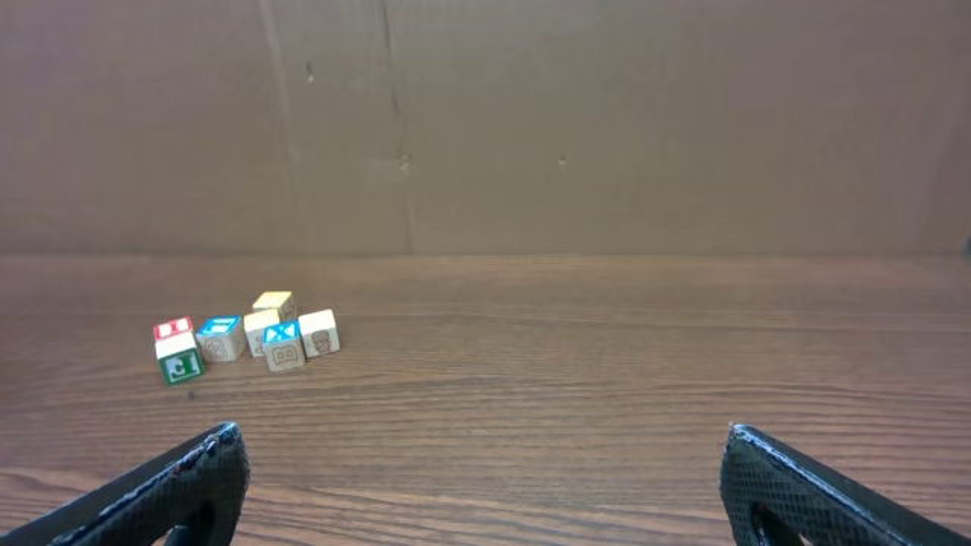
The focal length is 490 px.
Q1. What's the sideways correction so the jaws line up with the pale whitish block near 319,326? I need it in millimetres. Use a full sentence.
A1. The sideways correction needed to align the end effector with the pale whitish block near 319,326 is 148 millimeters left.

Q2. Advance the TCP 600 millimeters along its approach direction: would it remain short of the pale whitish block near 319,326? Answer yes or no.
A2. no

